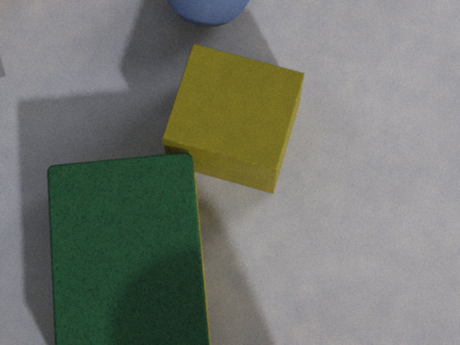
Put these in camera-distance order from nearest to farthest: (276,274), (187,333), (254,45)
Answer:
(187,333) < (276,274) < (254,45)

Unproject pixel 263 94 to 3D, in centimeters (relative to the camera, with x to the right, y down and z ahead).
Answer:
(1.4, -3.4, 42.3)

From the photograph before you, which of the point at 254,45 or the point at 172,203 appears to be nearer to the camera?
the point at 172,203

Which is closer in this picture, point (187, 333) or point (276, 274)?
point (187, 333)

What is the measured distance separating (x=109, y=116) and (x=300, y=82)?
0.10 meters

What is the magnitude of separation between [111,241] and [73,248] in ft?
0.05

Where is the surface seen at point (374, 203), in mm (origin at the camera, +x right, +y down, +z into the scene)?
(67, 14, 450)

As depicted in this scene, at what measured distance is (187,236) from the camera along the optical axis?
410 millimetres

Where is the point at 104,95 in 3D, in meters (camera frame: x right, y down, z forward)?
(-0.060, -0.037, 0.466)

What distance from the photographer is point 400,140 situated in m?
0.46

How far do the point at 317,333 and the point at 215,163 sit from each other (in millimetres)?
88

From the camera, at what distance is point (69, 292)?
404 mm

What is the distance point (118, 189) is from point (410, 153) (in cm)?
13.9

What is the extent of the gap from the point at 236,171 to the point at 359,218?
6.2 cm

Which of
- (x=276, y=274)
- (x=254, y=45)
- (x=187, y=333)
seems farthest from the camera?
(x=254, y=45)

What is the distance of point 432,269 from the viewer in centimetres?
44.1

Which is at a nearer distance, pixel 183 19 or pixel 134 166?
pixel 134 166

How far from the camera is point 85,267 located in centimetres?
40.7

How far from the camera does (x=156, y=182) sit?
41.6 cm

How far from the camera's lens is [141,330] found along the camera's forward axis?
399 mm

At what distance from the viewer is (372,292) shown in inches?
17.27

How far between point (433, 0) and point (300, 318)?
17.0 centimetres

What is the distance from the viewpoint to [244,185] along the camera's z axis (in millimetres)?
452
